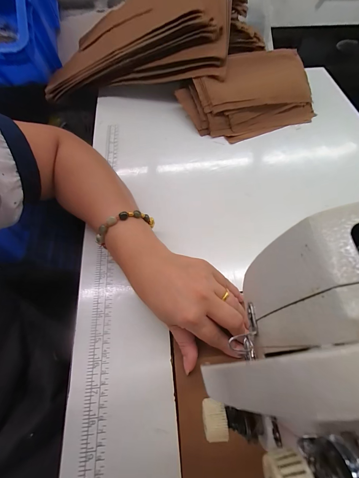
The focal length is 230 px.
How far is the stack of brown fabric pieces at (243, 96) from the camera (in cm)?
44.6
